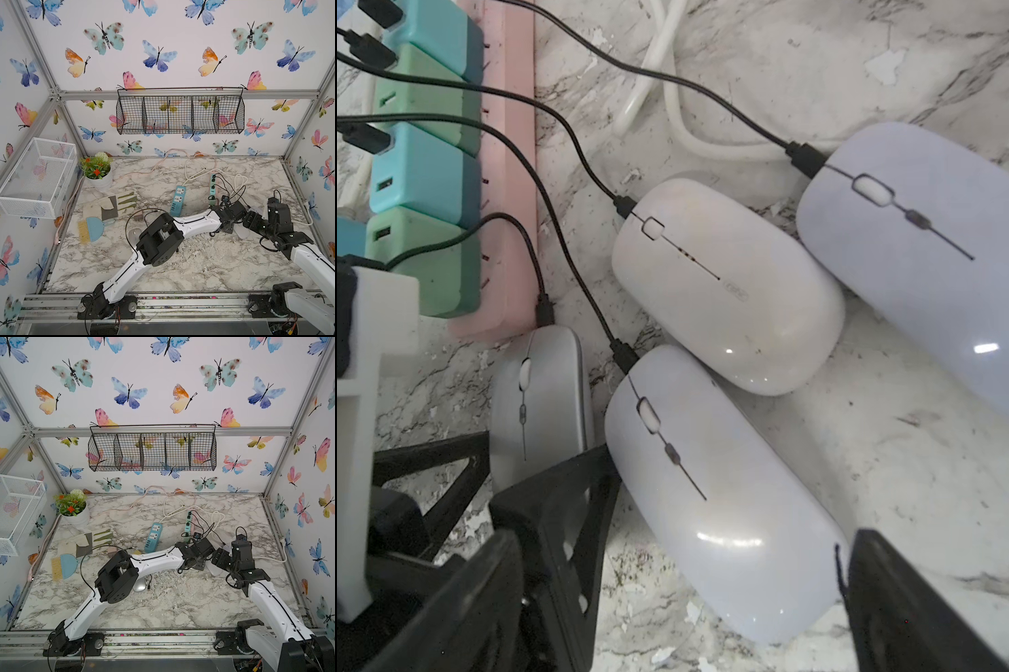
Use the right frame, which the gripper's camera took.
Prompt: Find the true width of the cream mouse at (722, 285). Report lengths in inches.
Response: 2.2 inches

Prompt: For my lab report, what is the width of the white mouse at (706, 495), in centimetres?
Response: 5.4 centimetres wide.

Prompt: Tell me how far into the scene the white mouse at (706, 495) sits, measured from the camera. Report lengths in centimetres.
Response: I'd say 16.6 centimetres.

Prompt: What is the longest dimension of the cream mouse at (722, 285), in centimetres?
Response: Probably 10.5 centimetres.

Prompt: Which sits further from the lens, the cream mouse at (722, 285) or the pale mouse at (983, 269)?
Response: The cream mouse, I'd say.

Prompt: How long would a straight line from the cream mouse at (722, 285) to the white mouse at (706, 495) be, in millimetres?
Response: 73 millimetres or so.

